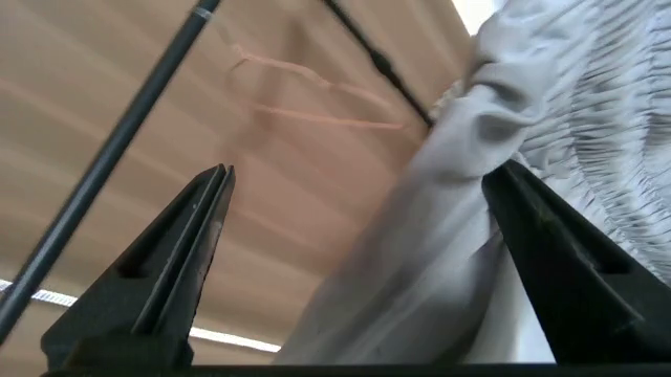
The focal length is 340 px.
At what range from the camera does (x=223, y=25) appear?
604 millimetres

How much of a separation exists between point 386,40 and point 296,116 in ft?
1.248

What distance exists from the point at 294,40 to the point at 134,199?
1.432ft

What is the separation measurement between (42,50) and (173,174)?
0.230 m

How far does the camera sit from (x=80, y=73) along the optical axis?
1.547 ft

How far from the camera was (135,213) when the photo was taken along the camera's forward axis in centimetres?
53.4

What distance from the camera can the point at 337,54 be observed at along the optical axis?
791 millimetres

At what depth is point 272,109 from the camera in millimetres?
685

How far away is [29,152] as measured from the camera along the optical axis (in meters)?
0.446

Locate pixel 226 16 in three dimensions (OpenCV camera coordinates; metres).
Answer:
(-0.190, -0.308, 0.607)

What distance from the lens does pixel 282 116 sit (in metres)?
0.704

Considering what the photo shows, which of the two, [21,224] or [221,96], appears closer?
[21,224]

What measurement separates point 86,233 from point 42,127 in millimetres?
156

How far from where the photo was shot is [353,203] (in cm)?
87.6

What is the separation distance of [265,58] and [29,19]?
13.77 inches

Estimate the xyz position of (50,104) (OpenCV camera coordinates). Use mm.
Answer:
(-379, -113, 453)

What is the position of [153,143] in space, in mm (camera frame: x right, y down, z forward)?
(-285, -70, 539)

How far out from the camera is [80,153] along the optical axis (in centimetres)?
48.1

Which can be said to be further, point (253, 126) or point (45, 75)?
point (253, 126)

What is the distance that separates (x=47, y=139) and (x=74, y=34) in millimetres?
151

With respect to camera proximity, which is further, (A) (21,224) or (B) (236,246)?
(B) (236,246)
